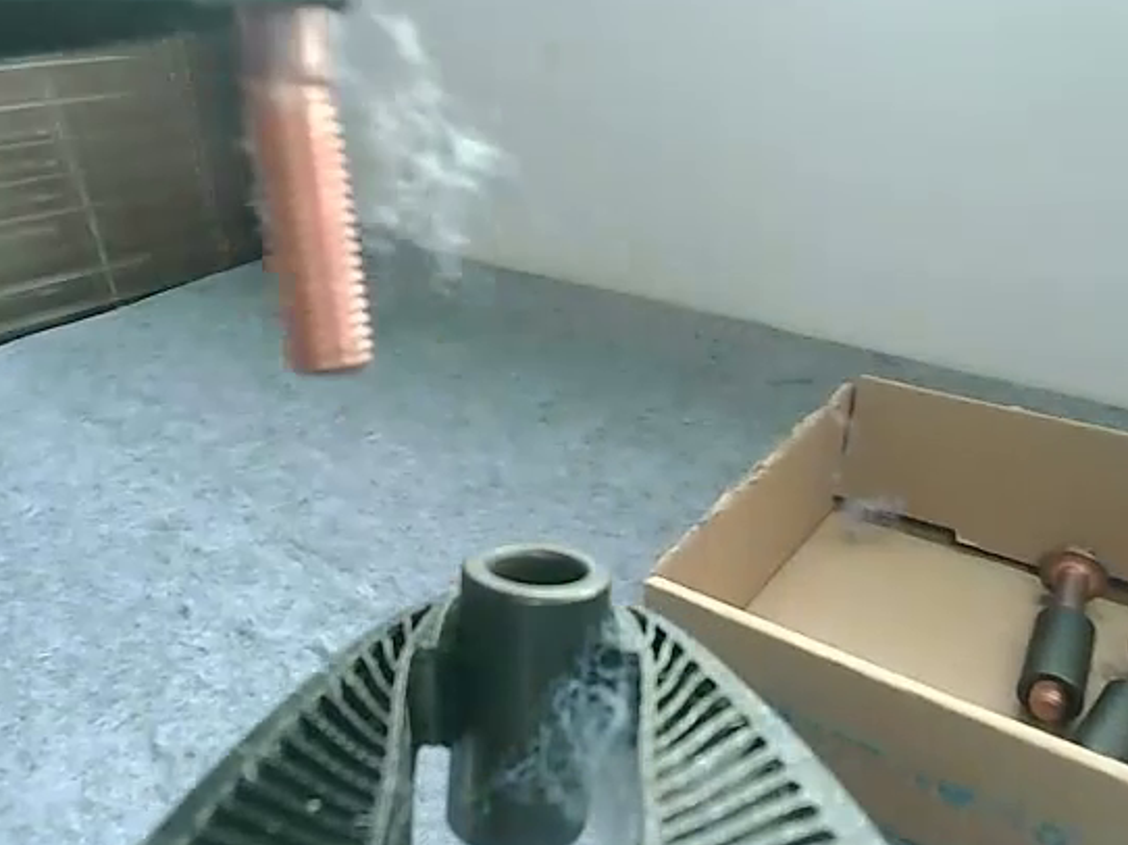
the copper threaded bolt near (309, 229) end-to-end length = 4.0 cm
the copper threaded bolt near (309, 229) width across = 1.0 cm
which nearer the copper threaded bolt near (309, 229) vs the cardboard box near (883, 635) = the copper threaded bolt
